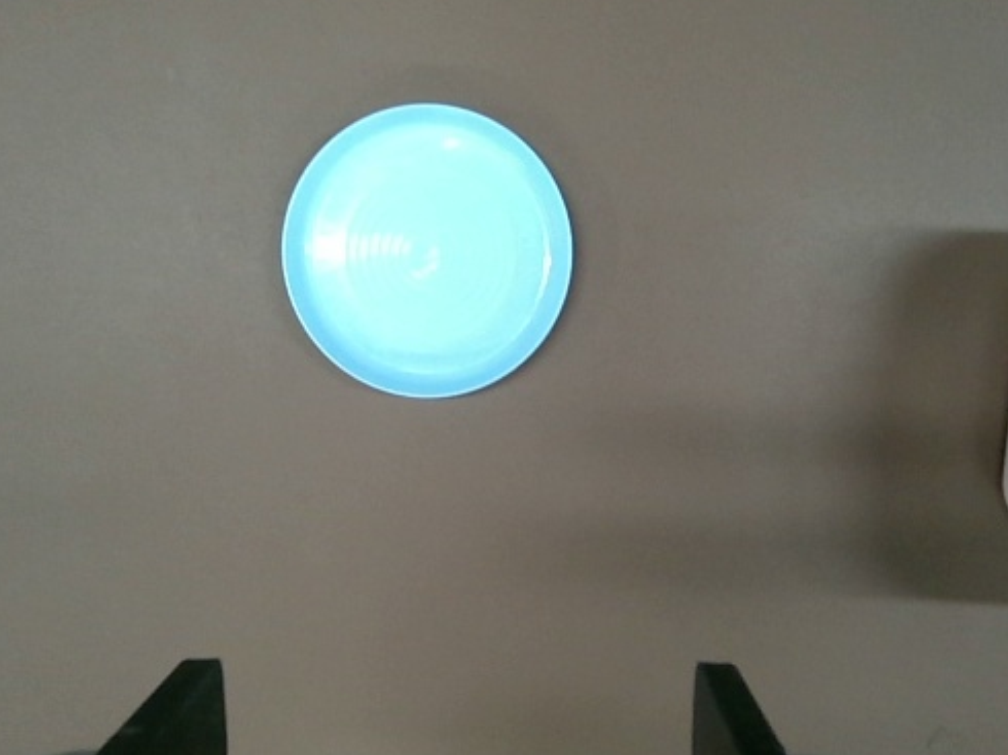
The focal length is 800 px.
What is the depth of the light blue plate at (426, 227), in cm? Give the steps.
True size ≈ 18.4 cm
Edges: (426, 105), (426, 396)
Size in pixels = 396 - 105 = 291 px
Depth = focal length * true size / size in pixels = 800 * 18.4 / 291 = 50.6 cm
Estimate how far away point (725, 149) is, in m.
0.524
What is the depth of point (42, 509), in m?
0.537
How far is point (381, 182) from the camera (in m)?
0.511
